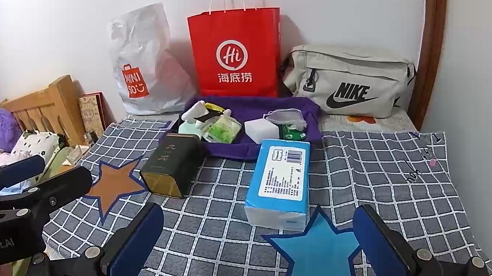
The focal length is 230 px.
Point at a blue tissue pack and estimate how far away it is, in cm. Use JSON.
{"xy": [277, 197], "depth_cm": 31.6}
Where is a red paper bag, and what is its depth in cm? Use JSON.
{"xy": [236, 45], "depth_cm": 54.7}
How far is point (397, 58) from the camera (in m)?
0.508
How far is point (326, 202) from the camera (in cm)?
36.8
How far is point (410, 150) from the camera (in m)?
0.456
